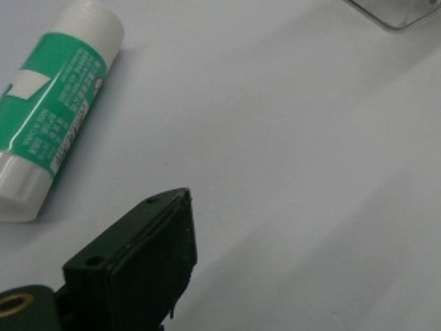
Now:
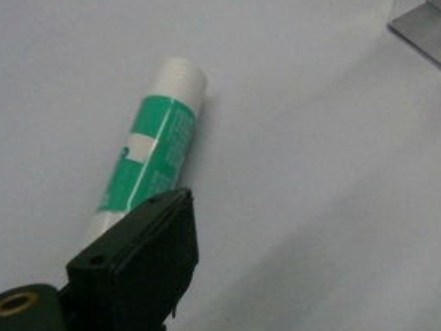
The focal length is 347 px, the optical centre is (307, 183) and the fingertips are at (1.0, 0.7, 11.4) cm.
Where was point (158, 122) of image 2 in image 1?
[58, 61]
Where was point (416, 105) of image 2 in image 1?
[355, 61]
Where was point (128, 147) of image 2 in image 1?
[13, 83]
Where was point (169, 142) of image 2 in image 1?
[65, 81]
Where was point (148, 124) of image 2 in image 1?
[46, 63]
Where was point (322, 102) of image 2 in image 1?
[254, 57]
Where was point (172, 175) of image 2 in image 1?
[69, 118]
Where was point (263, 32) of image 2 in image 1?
out of view
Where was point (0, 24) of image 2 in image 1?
out of view
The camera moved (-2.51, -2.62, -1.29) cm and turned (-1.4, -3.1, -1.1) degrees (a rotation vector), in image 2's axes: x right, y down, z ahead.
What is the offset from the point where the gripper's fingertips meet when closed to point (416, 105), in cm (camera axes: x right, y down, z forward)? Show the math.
Same point in image 1: (355, 61)
Lens distortion: small
Without the rotation = (355, 61) rotated by (1.4, 3.1, 1.1) degrees = (377, 51)
Parallax in y = 51 − 105 = -54 px
Pixels from centre = 51 − 183 = -132 px
Depth = (focal length × move down − pixels from centre × move ahead) / parallax = (347 × (-2.62) − (-132) × (-1.29)) / (-54) = (-909.14 − 170.28) / (-54) = -1079.42 / (-54) = 20.0 cm
Right of the camera = (x − centre x) × depth / focal length = (416 − 307) × 20.0 / 347 = 6.3 cm
Down from the camera = (y − centre y) × depth / focal length = (105 − 183) × 20.0 / 347 = -4.5 cm
From the fingertips = (right, down, depth) − fingertips = (6.3, -4.5, 20.0) − (1.0, 0.7, 11.4) = (5.3, -5.2, 8.6) cm
Would the fingertips close on that exact spot? no
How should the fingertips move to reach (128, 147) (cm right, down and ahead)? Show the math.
Same point in image 1: (13, 83)
Lens distortion: small
Without the rotation = (13, 83) rotated by (1.4, 3.1, 1.1) degrees = (44, 73)
Parallax in x = 44 − 128 = -84 px
Pixels from centre = 44 − 307 = -263 px
Depth = (focal length × move right − pixels from centre × move ahead) / parallax = (347 × (-2.51) − (-263) × (-1.29)) / (-84) = (-870.97 − 339.27) / (-84) = -1210.24 / (-84) = 14.4 cm
Right of the camera = (x − centre x) × depth / focal length = (128 − 307) × 14.4 / 347 = -7.4 cm
Down from the camera = (y − centre y) × depth / focal length = (147 − 183) × 14.4 / 347 = -1.5 cm
From the fingertips = (right, down, depth) − fingertips = (-7.4, -1.5, 14.4) − (1.0, 0.7, 11.4) = (-8.4, -2.2, 3.0) cm
Would the fingertips close on that exact spot? no
